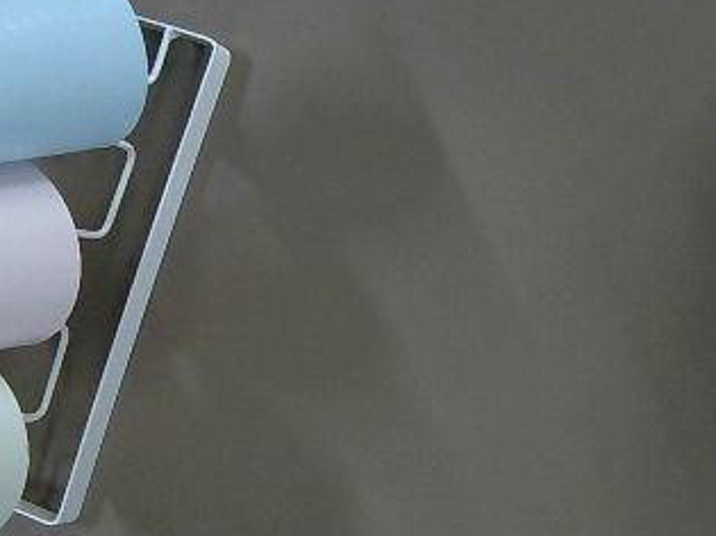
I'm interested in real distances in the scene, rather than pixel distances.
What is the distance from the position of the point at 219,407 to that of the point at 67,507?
3.25 inches

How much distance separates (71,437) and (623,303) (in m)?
0.259

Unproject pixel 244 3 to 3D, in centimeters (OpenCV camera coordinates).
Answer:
(-5.1, -12.0, 49.5)

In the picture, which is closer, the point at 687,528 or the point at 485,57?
the point at 687,528

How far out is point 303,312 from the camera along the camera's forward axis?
0.466m

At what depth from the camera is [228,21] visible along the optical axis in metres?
0.497

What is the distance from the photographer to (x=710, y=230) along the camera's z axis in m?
0.406

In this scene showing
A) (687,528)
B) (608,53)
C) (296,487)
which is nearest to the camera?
(687,528)

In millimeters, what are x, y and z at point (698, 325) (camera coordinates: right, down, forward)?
(134, 23, 404)

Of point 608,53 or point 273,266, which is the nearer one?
point 608,53

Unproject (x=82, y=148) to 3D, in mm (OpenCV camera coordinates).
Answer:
(-102, -44, 411)

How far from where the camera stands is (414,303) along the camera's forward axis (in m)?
0.448

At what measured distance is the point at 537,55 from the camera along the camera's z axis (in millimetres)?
441

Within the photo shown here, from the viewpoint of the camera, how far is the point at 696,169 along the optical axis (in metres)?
0.411

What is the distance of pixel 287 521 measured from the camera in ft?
1.499

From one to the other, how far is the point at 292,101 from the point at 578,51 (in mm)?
129

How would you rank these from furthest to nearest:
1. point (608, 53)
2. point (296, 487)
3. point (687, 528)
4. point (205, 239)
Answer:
1. point (205, 239)
2. point (296, 487)
3. point (608, 53)
4. point (687, 528)

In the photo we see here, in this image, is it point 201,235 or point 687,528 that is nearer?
point 687,528

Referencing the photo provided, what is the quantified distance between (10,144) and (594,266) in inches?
8.75

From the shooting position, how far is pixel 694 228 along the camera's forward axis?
1.341 feet

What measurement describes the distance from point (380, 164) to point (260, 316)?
8.6 centimetres

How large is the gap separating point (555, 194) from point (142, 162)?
0.634 ft

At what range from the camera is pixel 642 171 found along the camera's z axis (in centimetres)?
41.9
